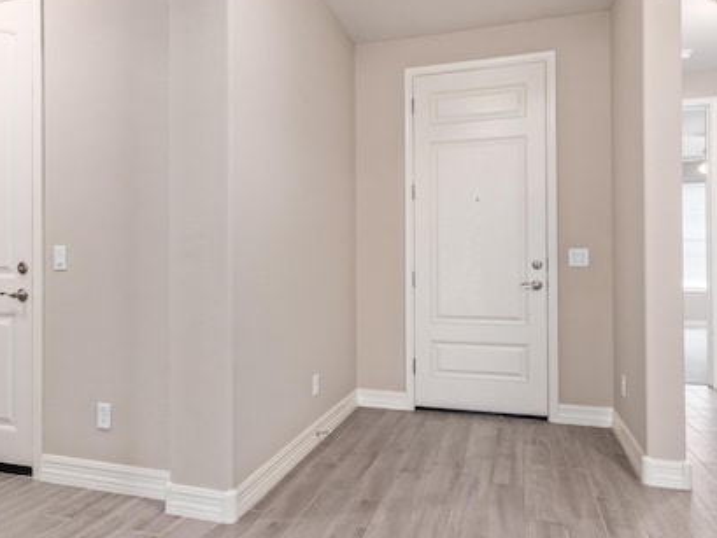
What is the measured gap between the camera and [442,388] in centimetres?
378

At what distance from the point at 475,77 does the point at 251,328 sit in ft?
8.06

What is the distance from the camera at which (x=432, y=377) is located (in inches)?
150

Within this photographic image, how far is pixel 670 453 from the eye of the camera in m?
2.49

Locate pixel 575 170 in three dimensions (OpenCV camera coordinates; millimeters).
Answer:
(1429, -647, 3526)

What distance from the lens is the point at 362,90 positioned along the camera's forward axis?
396 cm

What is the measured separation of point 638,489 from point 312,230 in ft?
6.91

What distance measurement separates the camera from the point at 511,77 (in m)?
3.65

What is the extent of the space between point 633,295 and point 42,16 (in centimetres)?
331

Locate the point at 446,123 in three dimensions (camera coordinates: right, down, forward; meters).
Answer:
(0.62, -1.03, 3.78)

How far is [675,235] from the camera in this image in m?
2.47

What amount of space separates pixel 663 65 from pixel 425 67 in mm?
1702

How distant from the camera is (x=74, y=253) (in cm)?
256

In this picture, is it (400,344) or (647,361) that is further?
(400,344)

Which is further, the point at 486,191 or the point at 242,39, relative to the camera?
the point at 486,191

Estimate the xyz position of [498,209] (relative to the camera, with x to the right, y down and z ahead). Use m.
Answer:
(0.96, -0.41, 3.67)

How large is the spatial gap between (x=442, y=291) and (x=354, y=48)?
1918 mm

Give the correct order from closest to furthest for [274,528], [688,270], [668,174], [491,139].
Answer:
[274,528]
[668,174]
[491,139]
[688,270]

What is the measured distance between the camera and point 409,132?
3.84 metres

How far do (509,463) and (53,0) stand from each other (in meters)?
3.27

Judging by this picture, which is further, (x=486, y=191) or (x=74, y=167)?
(x=486, y=191)

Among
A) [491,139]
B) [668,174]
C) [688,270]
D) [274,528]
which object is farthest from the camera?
[688,270]

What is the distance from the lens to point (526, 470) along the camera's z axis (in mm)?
2706
